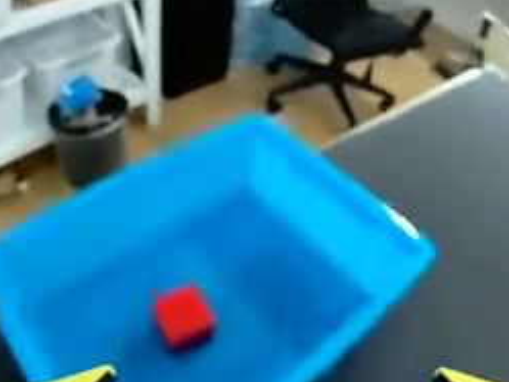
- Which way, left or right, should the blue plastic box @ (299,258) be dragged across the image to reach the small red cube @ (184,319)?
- left
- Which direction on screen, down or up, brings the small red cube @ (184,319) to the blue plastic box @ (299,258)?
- up
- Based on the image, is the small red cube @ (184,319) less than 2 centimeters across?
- no
